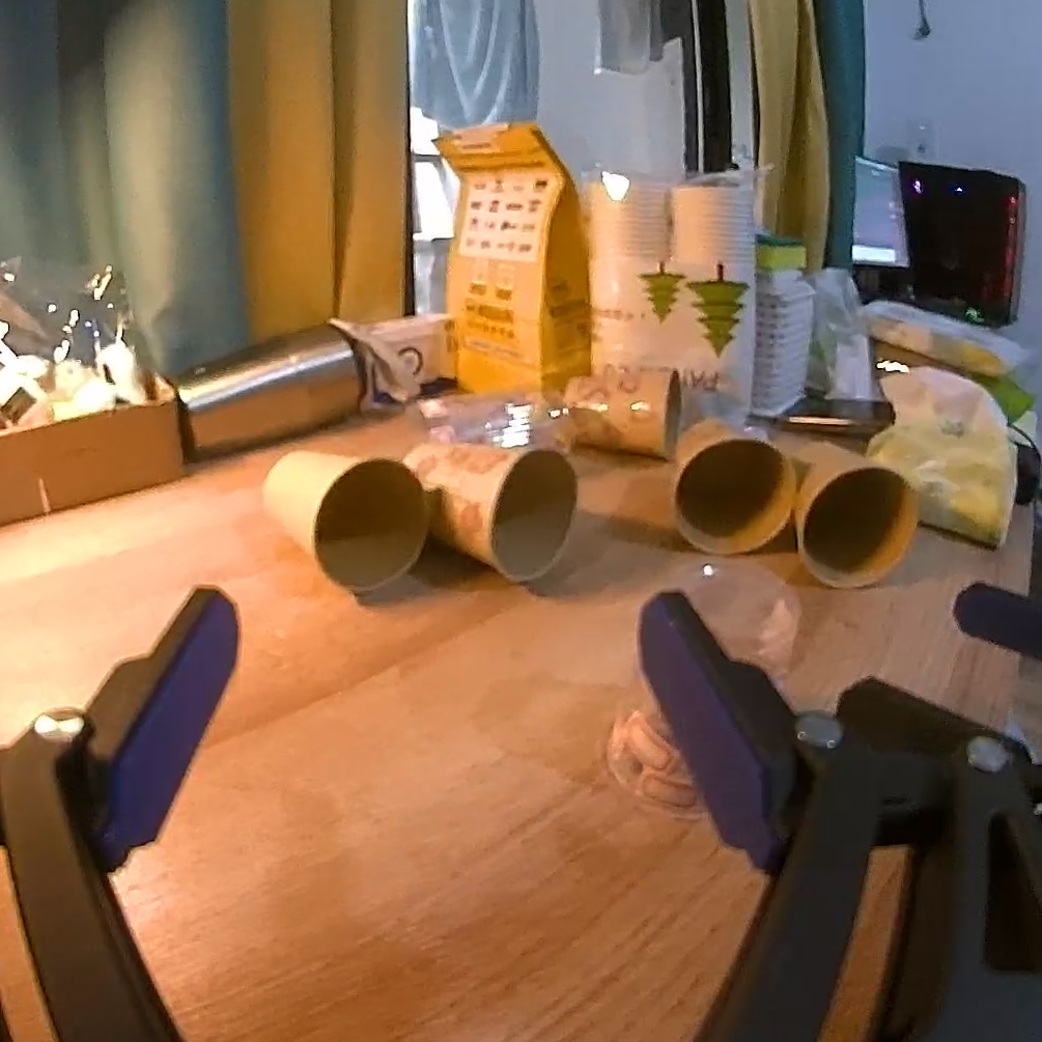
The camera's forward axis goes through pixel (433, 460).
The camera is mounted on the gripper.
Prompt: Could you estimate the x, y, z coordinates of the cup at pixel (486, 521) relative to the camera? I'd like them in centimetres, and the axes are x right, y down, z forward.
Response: (2.6, 4.0, 30.4)

